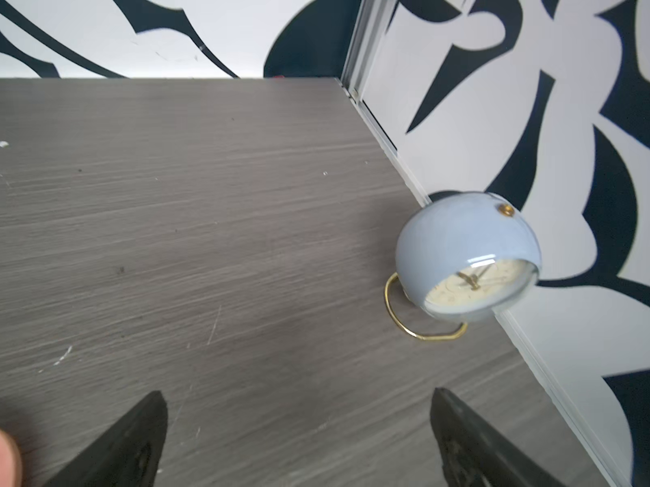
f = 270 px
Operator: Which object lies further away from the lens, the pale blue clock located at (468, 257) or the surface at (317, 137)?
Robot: surface at (317, 137)
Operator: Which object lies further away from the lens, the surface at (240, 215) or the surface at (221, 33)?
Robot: surface at (221, 33)
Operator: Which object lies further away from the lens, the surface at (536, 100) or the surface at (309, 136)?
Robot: surface at (309, 136)
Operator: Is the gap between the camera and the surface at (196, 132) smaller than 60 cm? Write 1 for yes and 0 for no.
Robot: 1
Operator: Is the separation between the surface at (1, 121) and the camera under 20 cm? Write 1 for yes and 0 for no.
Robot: 0
